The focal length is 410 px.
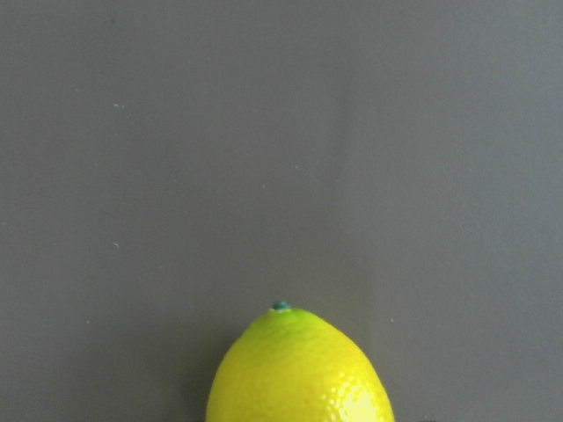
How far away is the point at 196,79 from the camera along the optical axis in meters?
0.173

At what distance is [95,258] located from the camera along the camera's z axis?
0.173 m

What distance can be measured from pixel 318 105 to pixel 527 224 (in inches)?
4.06

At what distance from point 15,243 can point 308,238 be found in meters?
0.124

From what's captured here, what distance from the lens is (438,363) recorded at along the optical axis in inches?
6.92

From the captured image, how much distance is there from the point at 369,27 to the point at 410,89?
0.032m

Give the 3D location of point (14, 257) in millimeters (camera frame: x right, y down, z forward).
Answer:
(-113, 19, 172)

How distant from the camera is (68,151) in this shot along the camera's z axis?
173mm

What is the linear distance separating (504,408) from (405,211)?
0.096 m

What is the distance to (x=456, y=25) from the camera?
6.87 inches

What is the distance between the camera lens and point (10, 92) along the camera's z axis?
0.564ft

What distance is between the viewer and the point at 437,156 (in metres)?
0.175

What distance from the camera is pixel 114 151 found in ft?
0.567

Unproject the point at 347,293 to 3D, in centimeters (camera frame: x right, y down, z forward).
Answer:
(2.8, 3.4, 17.5)

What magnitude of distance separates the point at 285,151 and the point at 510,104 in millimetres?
99

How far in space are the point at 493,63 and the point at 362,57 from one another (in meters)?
0.056

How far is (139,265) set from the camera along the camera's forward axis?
0.569 ft

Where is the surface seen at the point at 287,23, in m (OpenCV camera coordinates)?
(0.002, -0.081, 0.174)
